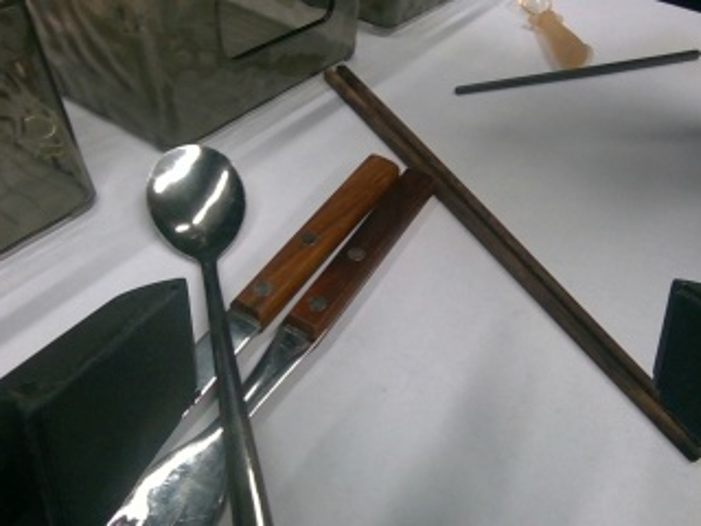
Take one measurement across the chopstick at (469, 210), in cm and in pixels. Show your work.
Actual size ≈ 24.3 cm
Endpoints: (336, 71), (700, 451)
Size in the image = √((700 − 336)² + (451 − 71)²) = 526 px
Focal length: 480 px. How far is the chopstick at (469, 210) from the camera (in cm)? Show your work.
Distance = focal length × actual size ÷ size in the image = 480 × 24.3 ÷ 526 = 22.2 cm
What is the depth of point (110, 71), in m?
0.20
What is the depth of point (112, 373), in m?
0.06
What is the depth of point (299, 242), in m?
0.17
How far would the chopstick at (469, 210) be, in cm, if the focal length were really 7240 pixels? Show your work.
Distance = focal length × actual size ÷ size in the image = 7240 × 24.3 ÷ 526 = 334.5 cm
